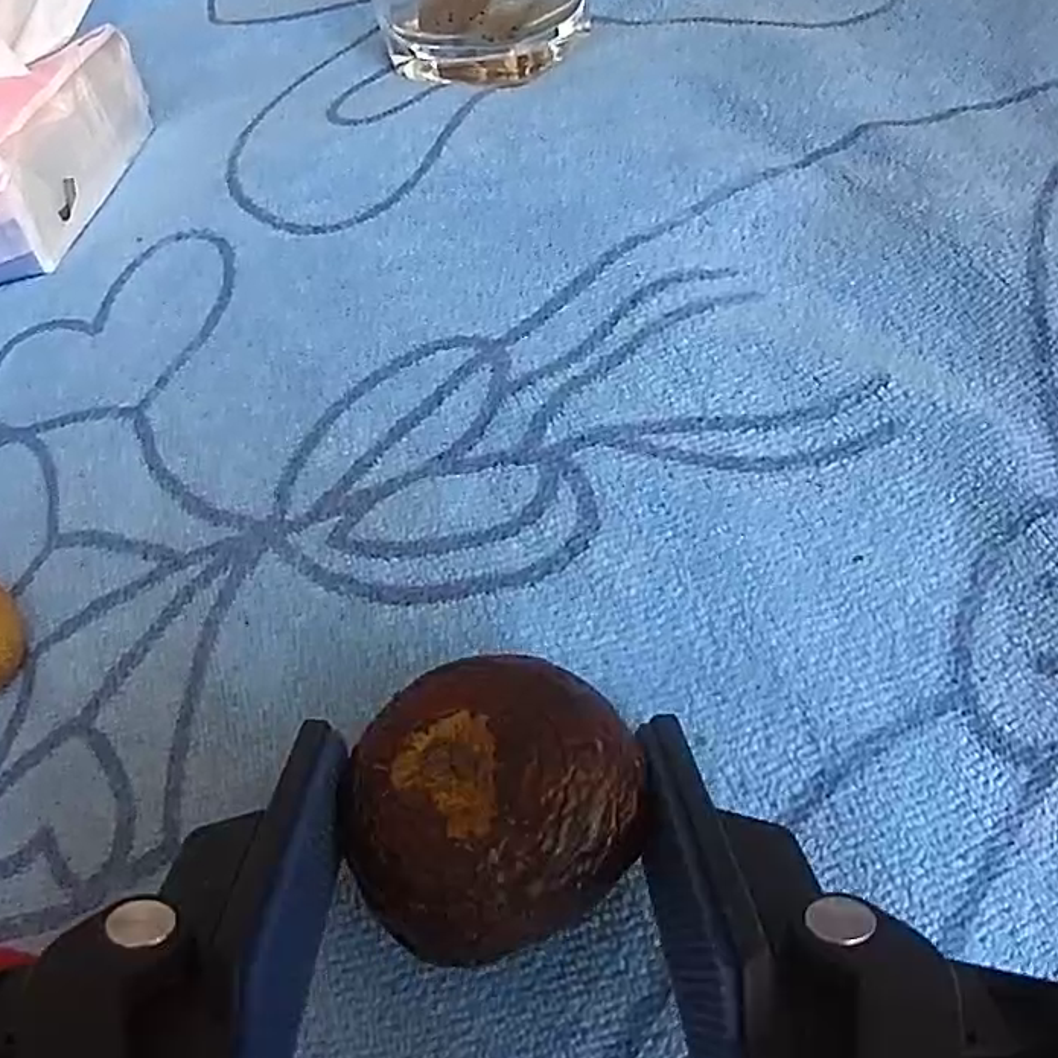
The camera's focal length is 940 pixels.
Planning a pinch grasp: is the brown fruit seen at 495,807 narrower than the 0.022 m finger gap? No.
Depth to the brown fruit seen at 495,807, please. 10.3 cm.
